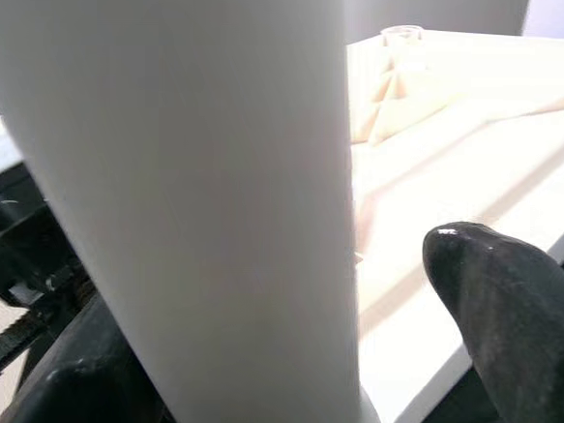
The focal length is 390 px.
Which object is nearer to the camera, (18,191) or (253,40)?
(253,40)

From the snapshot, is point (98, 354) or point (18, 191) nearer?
point (98, 354)

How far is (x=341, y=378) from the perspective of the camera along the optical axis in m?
0.065

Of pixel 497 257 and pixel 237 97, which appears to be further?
pixel 497 257

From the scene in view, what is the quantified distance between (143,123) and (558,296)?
0.215 ft

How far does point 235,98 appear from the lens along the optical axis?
0.147 feet

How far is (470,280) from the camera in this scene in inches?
3.01

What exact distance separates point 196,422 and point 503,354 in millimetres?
53

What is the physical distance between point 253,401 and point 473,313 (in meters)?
0.045

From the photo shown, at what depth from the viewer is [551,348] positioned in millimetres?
57

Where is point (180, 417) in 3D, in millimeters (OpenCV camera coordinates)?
(-16, 33, 63)

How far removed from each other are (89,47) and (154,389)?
0.051 metres

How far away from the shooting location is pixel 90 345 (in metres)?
0.058

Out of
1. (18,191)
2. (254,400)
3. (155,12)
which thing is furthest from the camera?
(18,191)

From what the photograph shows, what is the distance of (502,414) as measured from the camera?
7.0 cm

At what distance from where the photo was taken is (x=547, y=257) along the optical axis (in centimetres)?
7.0

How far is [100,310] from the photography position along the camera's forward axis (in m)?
0.065

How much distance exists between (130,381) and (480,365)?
64mm

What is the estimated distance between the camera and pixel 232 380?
2.30 inches

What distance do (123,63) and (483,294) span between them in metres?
0.070

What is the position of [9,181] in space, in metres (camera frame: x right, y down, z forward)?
(-0.077, -0.008, 0.110)

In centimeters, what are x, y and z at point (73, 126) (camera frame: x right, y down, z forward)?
(-2.4, -1.0, 4.4)

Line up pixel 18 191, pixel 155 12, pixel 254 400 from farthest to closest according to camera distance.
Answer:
1. pixel 18 191
2. pixel 254 400
3. pixel 155 12
